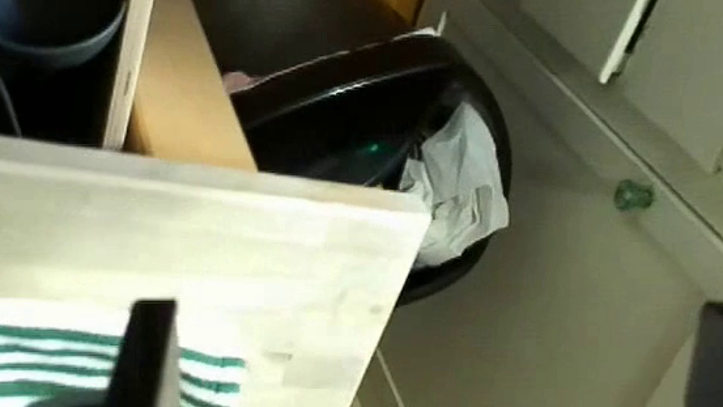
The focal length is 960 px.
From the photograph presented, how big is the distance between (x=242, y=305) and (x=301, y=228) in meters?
0.052

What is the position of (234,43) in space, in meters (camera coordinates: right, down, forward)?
(-0.127, -0.159, 0.954)

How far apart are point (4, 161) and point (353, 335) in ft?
0.670

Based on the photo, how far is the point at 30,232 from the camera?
0.413 meters

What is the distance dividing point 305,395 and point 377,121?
0.428m

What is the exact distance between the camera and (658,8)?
3.067 feet

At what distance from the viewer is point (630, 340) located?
915 millimetres

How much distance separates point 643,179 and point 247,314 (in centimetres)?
55.4

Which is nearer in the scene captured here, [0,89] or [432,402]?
[0,89]

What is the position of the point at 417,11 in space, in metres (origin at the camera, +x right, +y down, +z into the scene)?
(0.079, -0.279, 1.425)

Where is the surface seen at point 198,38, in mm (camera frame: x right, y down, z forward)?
(-112, -113, 653)

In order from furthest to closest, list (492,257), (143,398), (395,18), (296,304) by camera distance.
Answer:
1. (492,257)
2. (395,18)
3. (296,304)
4. (143,398)

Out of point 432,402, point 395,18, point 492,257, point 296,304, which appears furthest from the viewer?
point 432,402

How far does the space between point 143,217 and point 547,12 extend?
2.525ft

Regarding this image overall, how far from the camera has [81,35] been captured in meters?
0.462

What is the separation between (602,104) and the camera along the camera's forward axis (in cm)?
99.1

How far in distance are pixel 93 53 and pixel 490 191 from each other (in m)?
0.548

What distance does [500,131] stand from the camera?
950mm

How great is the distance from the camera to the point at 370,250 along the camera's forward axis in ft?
1.561

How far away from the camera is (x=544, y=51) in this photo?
3.606 feet

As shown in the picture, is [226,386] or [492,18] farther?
[492,18]

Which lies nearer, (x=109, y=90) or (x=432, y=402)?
(x=109, y=90)

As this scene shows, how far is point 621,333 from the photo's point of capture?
0.928 m
